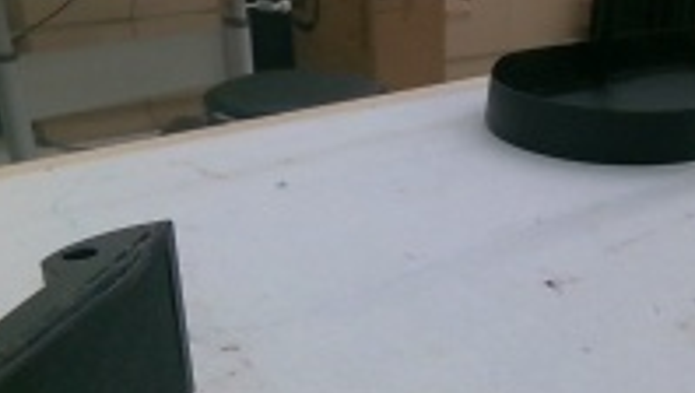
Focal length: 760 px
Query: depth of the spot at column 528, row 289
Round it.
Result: Roughly 11 in.
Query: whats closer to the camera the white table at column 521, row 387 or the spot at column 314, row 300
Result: The white table at column 521, row 387.
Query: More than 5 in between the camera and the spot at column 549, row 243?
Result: Yep.
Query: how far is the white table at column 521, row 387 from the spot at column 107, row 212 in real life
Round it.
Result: Roughly 8 in.
